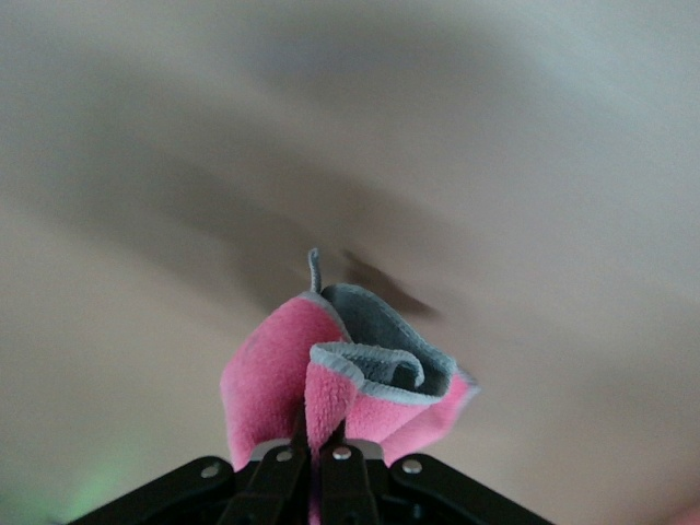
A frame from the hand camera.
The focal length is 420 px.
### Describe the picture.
A black gripper holds a bunched pink and grey-blue cloth in front of a plain, pale, shadowed surface.

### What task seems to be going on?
Picking up or handling a cloth

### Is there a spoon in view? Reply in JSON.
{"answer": "no"}

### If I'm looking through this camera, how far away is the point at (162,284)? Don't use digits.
two hundred eighty-eight millimetres

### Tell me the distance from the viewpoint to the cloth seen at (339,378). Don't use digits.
one hundred thirty-eight millimetres

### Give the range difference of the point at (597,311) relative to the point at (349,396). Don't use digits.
ninety-three millimetres

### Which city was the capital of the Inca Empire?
Cusco was the capital of the Inca Empire.

